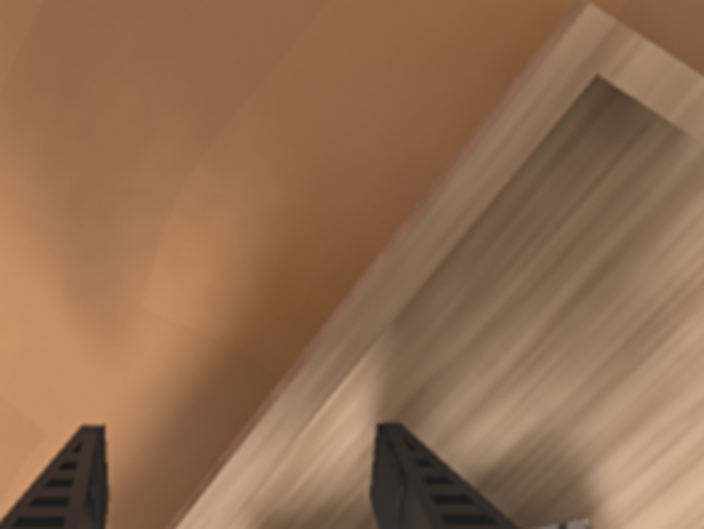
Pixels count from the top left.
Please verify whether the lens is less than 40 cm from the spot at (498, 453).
Yes
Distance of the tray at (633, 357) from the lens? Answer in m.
Approx. 0.156 m
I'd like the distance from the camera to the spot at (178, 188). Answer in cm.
Approx. 16.2 cm
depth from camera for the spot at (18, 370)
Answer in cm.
Approx. 18.0 cm
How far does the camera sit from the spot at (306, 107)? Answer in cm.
Approx. 15.4 cm
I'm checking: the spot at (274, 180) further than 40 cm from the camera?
No
